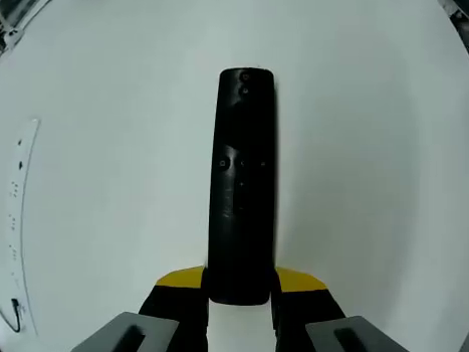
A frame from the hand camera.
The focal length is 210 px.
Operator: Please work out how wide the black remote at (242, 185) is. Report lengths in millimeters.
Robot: 35 mm
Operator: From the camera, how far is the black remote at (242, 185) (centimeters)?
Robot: 11.2 cm
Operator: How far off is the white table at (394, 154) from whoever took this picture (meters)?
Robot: 0.134 m
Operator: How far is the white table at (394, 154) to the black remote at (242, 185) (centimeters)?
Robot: 12.0 cm
